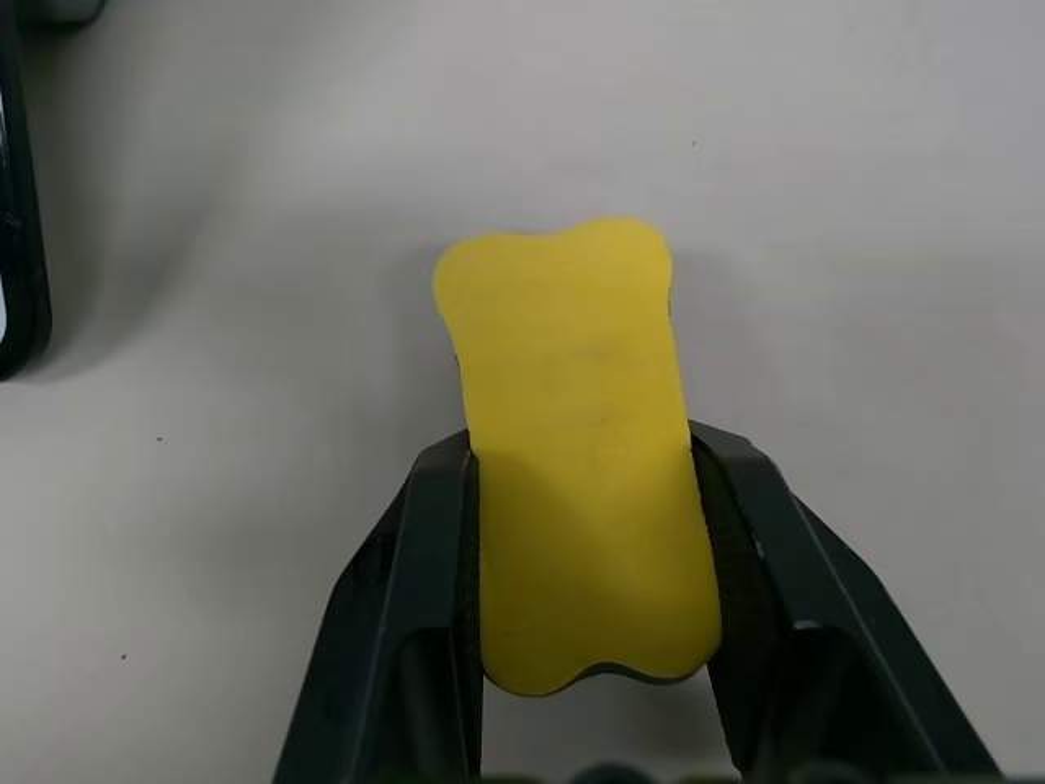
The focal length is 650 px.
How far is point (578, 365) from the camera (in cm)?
8.9
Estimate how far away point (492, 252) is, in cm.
9.7
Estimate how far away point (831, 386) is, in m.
0.108
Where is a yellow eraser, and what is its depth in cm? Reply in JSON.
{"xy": [596, 570], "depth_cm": 7.9}
